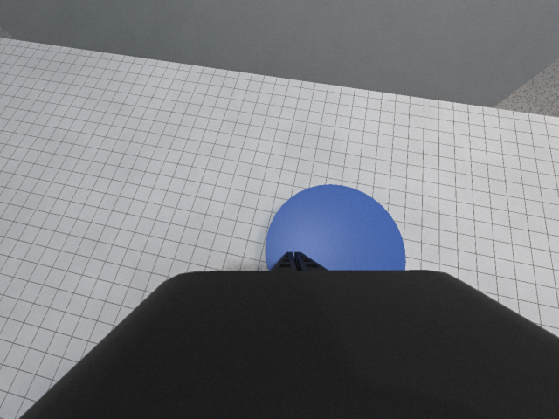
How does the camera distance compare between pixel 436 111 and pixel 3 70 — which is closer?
pixel 436 111

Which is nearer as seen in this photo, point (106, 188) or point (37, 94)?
point (106, 188)

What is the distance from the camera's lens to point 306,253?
139 millimetres

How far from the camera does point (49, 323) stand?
0.441 feet

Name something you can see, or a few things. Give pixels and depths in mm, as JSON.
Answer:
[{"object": "coaster", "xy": [336, 230], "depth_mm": 143}]

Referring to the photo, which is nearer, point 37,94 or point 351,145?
point 351,145

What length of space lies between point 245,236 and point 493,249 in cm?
18.4

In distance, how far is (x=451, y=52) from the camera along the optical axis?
0.43 meters

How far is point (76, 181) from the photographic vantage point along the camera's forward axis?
6.48 inches

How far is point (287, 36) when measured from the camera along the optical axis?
1.539 feet

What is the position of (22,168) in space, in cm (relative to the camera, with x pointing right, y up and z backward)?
(-22.8, 3.6, -16.9)

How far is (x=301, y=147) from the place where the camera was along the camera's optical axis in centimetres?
16.7

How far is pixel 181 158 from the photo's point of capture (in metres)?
0.17

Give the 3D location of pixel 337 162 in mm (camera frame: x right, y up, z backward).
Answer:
(49, 40, -162)

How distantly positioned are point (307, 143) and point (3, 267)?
0.26 metres

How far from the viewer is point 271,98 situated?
18.3 cm

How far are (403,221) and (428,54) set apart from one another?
1.755 feet

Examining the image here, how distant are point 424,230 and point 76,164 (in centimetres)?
29.6
